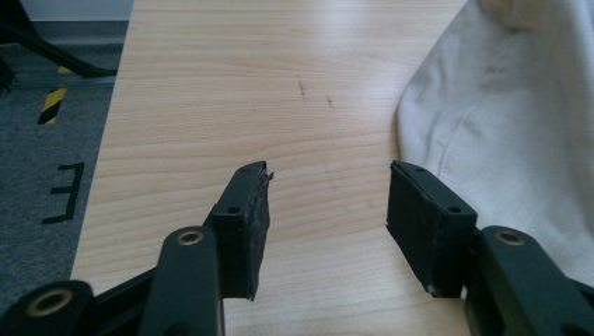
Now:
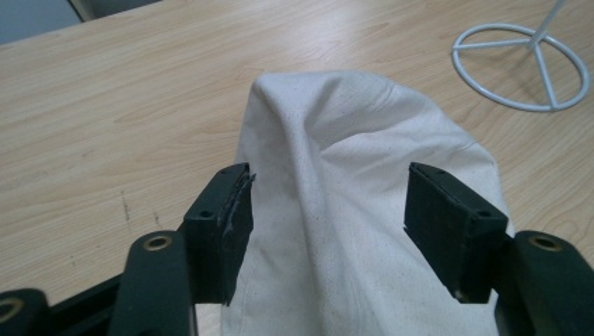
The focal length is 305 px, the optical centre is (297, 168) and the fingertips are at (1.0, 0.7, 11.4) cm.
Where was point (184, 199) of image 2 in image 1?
[354, 95]
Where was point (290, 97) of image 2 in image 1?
out of view
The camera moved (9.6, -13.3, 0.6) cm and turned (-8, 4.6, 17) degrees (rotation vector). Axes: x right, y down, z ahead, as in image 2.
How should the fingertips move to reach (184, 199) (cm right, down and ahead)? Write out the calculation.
In image 1: (354, 95)
Lens distortion: small
Corrected for the turn = (354, 95) rotated by (8, -4.6, -17) degrees = (300, 39)
Parallax in y = 39 - 199 = -160 px
Pixels from centre = 39 - 168 = -129 px
Depth = (focal length * move down - pixels from centre * move ahead) / parallax = (305 * (-13.3) - (-129) * 0.6) / (-160) = (-4056.5 - (-77.4)) / (-160) = -3979.1 / (-160) = 24.9 cm
Right of the camera = (x - centre x) * depth / focal length = (184 - 297) * 24.9 / 305 = -9.2 cm
Down from the camera = (y - centre y) * depth / focal length = (199 - 168) * 24.9 / 305 = 2.5 cm
From the fingertips = (right, down, depth) - fingertips = (-9.2, 2.5, 24.9) - (1.0, 0.7, 11.4) = (-10.2, 1.8, 13.5) cm
Between the fingers? no
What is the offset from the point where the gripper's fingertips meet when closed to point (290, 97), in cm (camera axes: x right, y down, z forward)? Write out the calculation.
In image 1: out of view, so can't triangulate
Depth by eye ≈ 15.8 cm
Right of the camera = (x - centre x) * depth / focal length = (290 - 297) * 15.8 / 305 = -0.4 cm
Down from the camera = (y - centre y) * depth / focal length = (97 - 168) * 15.8 / 305 = -3.7 cm
From the fingertips = (right, down, depth) - fingertips = (-0.4, -3.7, 15.8) - (1.0, 0.7, 11.4) = (-1.4, -4.4, 4.4) cm
Between the fingers? no
